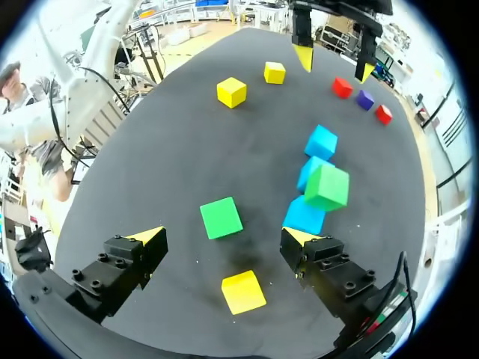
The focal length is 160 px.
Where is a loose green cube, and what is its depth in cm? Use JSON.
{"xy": [221, 218], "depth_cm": 12.8}
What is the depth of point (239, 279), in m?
0.114
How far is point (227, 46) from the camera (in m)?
0.314
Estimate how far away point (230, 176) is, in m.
0.175
